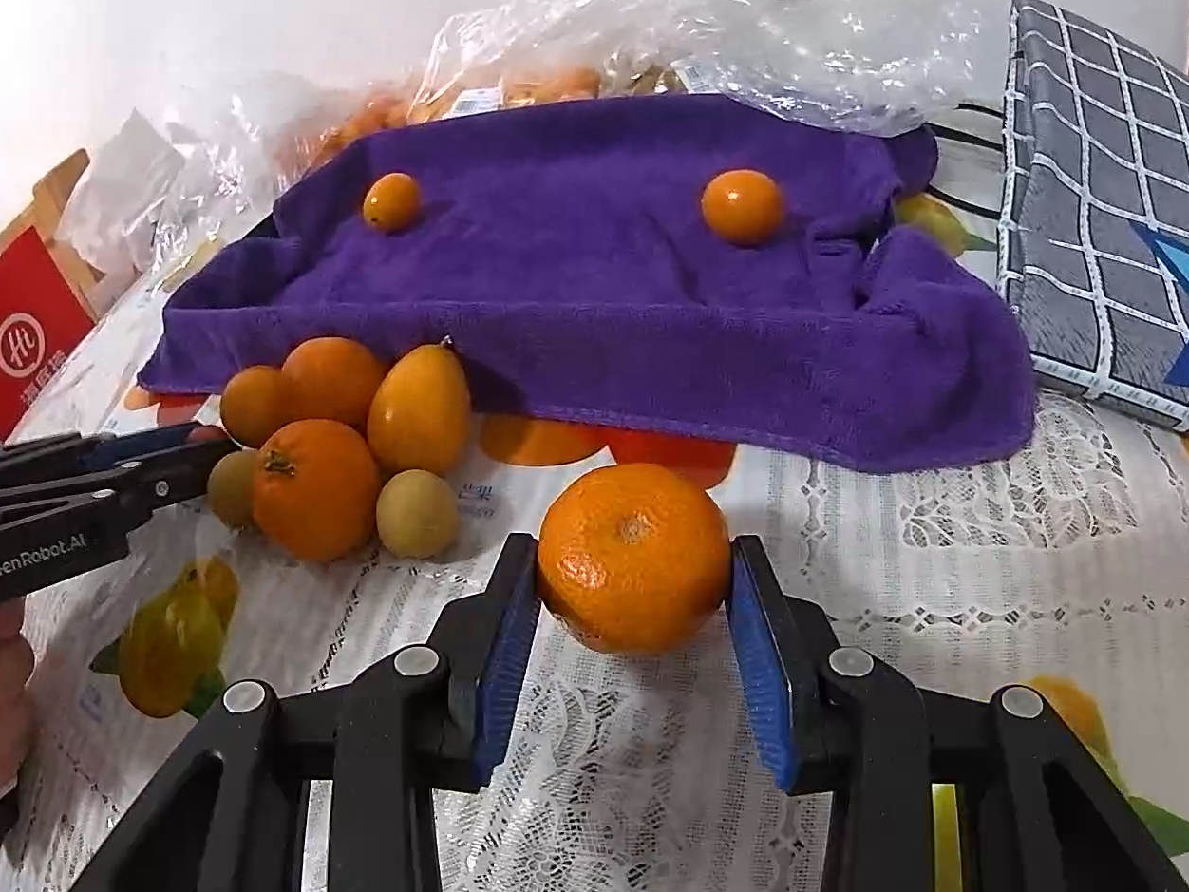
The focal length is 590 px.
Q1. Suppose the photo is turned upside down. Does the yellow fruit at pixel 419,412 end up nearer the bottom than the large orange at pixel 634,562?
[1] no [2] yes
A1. [2] yes

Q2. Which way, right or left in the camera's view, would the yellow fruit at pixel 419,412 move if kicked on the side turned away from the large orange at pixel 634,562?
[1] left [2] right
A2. [2] right

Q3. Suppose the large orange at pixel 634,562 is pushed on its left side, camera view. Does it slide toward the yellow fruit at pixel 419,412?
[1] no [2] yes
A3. [1] no

